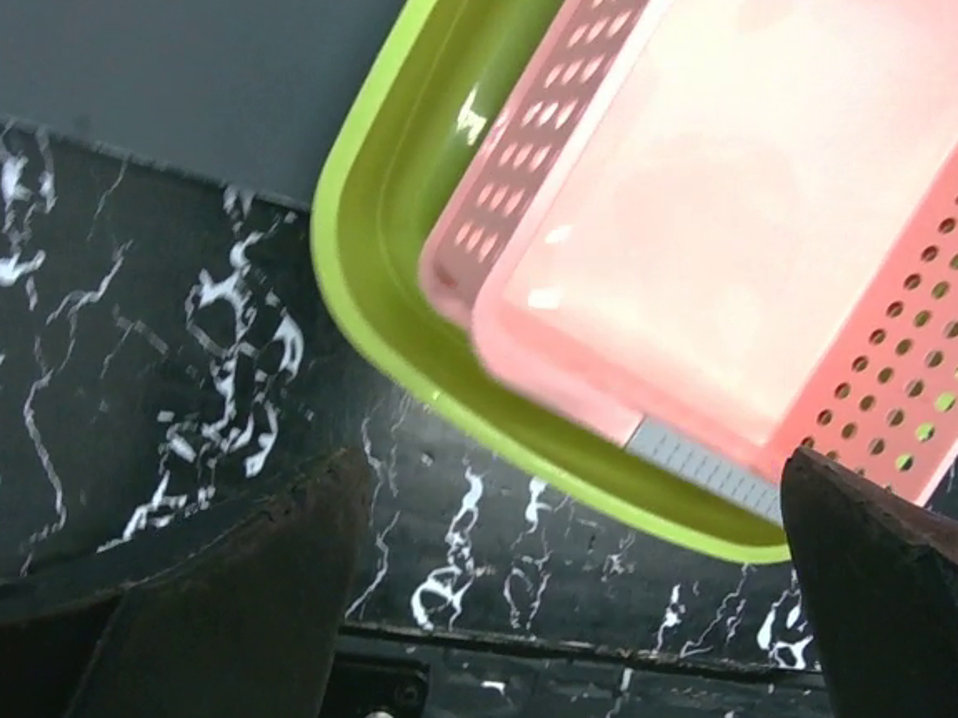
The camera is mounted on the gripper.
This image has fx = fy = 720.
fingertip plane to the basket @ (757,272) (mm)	158
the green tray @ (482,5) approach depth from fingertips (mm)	232
